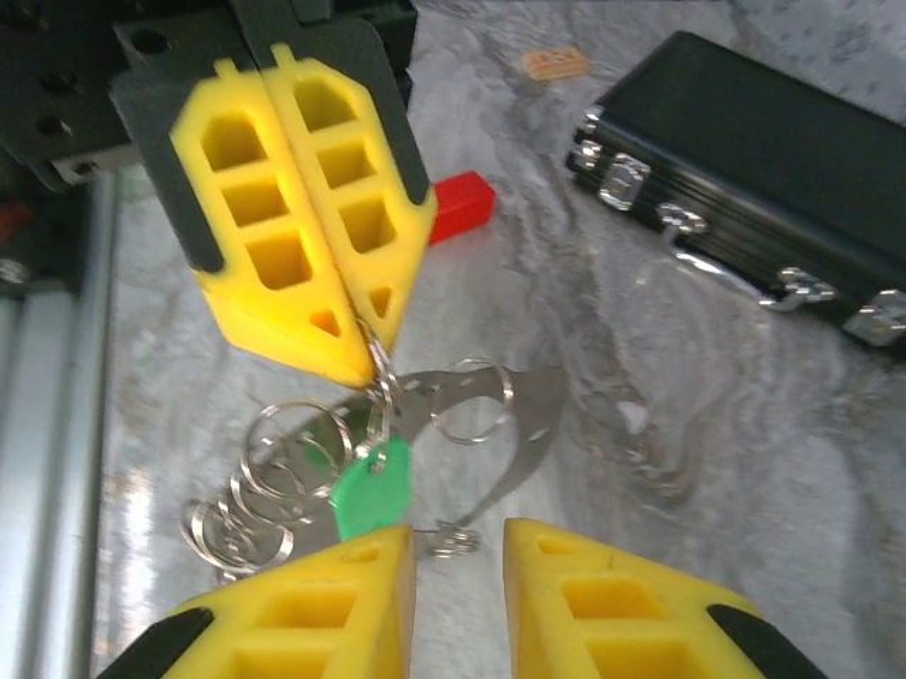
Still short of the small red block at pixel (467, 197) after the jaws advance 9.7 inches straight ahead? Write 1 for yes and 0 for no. 1
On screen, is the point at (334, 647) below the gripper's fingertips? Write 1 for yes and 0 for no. 1
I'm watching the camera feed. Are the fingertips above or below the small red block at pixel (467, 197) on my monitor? below
